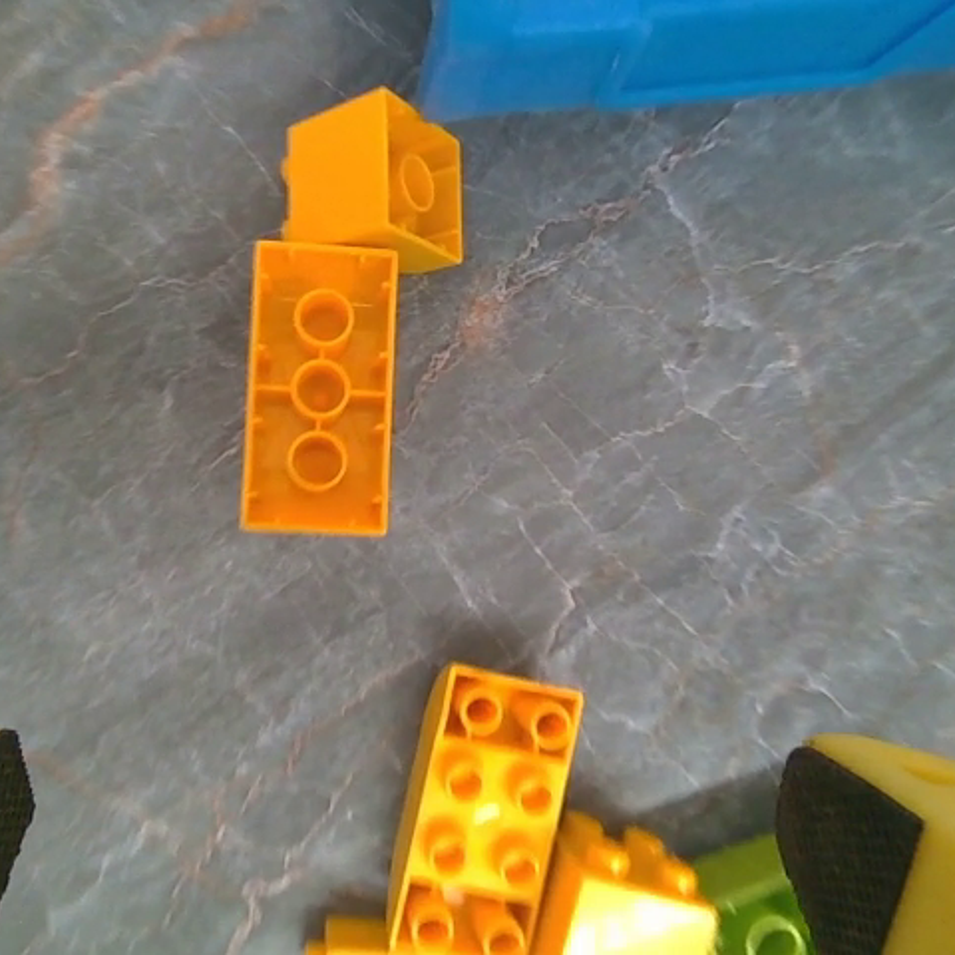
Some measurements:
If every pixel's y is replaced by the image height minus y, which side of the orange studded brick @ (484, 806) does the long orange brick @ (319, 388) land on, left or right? left
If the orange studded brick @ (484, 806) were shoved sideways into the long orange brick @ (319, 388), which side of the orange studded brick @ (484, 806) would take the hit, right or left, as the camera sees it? left
